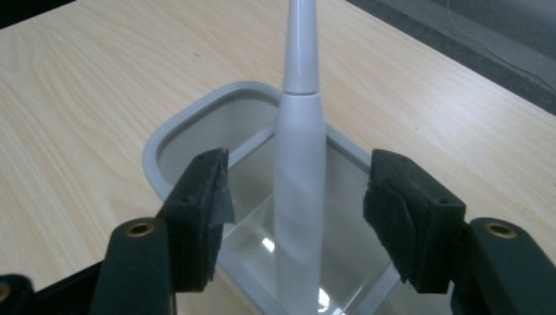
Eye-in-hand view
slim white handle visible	YES
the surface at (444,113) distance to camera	30.0 centimeters
